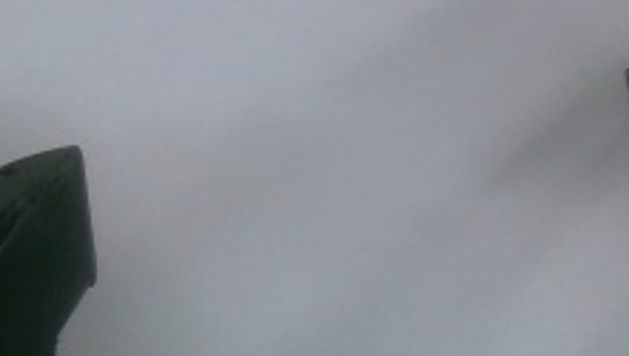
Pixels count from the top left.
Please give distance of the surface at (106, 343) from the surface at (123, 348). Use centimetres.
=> 0.7 cm
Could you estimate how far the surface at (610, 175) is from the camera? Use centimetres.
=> 25.8 cm
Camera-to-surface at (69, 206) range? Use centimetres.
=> 8.3 cm
